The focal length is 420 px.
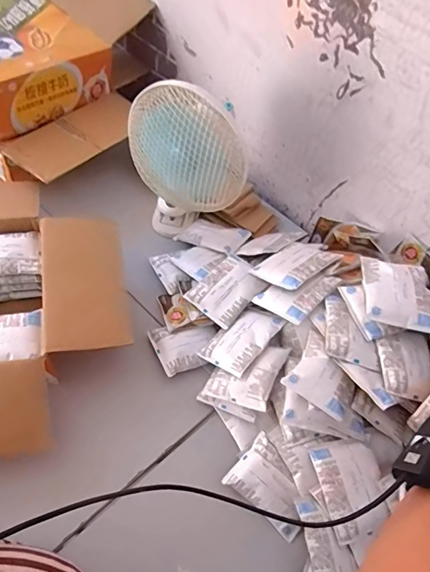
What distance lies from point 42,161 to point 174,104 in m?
0.290

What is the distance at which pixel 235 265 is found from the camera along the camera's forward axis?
0.752m

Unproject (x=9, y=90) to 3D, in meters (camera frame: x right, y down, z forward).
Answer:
(-0.374, -0.348, 0.781)

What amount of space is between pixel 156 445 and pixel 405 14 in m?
0.702

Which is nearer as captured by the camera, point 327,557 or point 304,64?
point 327,557

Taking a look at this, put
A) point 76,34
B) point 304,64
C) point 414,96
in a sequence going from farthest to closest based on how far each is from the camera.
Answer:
1. point 76,34
2. point 304,64
3. point 414,96

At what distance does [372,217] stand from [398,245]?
7.0cm

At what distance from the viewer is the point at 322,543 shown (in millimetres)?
536

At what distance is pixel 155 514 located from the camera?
1.871 ft

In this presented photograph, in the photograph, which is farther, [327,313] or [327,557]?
[327,313]

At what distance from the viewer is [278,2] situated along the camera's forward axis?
2.516ft

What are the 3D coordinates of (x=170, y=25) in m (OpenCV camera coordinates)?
(-0.099, -0.531, 0.956)

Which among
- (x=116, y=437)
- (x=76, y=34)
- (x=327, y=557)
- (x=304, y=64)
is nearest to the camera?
(x=327, y=557)

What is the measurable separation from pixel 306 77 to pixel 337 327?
17.09 inches

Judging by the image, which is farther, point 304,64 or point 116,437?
point 304,64

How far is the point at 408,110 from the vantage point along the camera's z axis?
2.325ft

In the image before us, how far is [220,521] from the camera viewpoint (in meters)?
0.577

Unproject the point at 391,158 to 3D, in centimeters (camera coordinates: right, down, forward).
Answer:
(28.4, -19.9, 76.0)

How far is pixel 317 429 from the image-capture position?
61.0cm

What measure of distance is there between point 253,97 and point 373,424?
64.2cm

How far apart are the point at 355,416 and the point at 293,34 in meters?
0.619

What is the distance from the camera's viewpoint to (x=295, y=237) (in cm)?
82.1

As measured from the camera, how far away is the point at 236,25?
849mm
